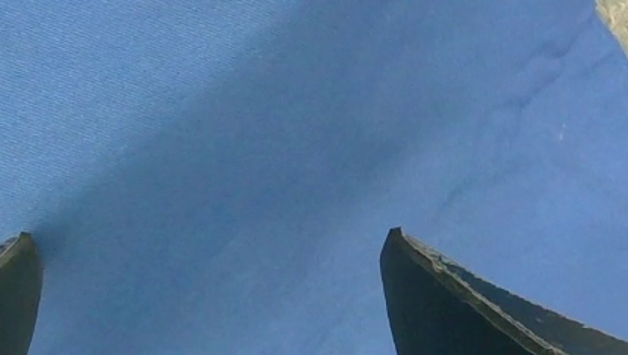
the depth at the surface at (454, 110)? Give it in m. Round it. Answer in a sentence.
It's 0.27 m away.
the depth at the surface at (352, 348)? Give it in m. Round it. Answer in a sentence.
It's 0.27 m away.
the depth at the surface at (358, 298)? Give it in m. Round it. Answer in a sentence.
It's 0.26 m away.
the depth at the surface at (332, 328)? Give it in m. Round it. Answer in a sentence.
It's 0.26 m away.
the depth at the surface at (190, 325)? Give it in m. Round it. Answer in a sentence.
It's 0.23 m away.
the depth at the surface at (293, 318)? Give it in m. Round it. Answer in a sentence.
It's 0.25 m away.
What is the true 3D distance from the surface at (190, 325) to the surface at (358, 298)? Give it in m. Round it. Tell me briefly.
About 0.07 m, straight-line.
